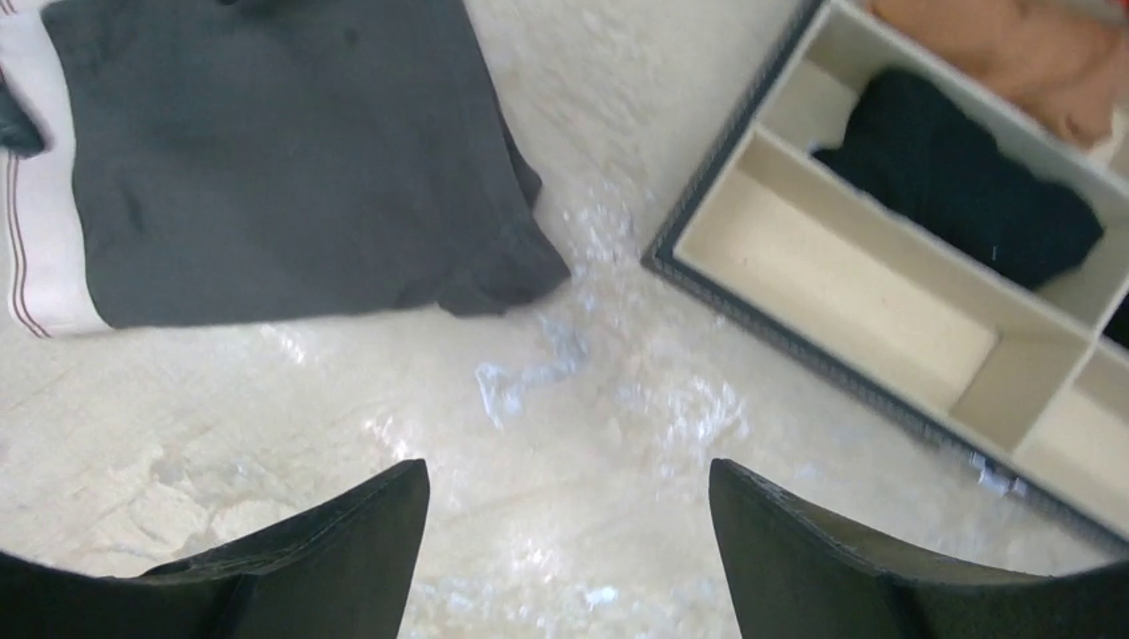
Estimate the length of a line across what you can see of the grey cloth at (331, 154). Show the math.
Real span ≈ 20.9 cm
Opposite edges: (76, 164), (517, 148)
Apparent span = √((517 − 76)² + (164 − 148)²) = 441 px
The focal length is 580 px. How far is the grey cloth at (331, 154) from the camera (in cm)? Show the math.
Distance = focal length × real span / apparent span = 580 × 20.9 / 441 = 27.5 cm
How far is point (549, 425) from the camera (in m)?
0.282
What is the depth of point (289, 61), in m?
0.270
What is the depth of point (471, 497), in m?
0.283
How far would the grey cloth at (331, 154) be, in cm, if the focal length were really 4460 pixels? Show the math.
Distance = focal length × real span / apparent span = 4460 × 20.9 / 441 = 211.4 cm
